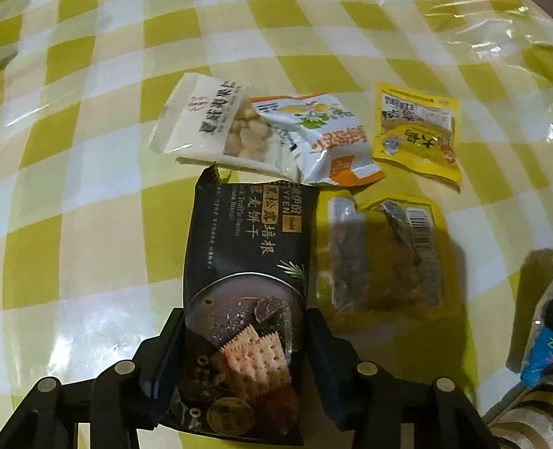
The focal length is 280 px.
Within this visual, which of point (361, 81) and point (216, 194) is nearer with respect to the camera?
point (216, 194)

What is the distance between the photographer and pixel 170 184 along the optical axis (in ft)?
0.48

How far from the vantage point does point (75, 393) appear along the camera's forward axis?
55 mm

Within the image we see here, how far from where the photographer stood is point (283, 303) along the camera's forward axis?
0.11 m

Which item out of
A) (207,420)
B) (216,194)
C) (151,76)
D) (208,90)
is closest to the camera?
(207,420)

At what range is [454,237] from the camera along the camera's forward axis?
0.15 m

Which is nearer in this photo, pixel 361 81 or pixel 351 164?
pixel 351 164

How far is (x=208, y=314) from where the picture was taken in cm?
10.5

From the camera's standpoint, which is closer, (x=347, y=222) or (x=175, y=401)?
(x=175, y=401)

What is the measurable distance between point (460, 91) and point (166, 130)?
0.946 ft

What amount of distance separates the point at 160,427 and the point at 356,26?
0.37 meters

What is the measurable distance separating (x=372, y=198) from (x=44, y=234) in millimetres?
200

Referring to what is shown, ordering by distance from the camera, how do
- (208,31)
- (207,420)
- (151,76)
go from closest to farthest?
(207,420) < (151,76) < (208,31)

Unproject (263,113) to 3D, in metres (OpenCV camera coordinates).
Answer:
(-0.006, -0.058, 0.137)

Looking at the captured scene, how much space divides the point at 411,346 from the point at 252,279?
9.0 cm

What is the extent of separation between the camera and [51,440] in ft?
0.11

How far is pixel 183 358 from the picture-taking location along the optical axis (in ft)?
0.31

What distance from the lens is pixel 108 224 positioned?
0.13m

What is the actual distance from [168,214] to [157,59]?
158 millimetres

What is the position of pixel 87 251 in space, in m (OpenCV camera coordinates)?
(-0.103, 0.014, 0.126)

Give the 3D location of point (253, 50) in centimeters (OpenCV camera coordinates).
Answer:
(-1.5, -15.1, 20.6)

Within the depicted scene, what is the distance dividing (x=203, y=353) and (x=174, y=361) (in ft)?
0.06

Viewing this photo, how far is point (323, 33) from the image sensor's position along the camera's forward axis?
8.92 inches
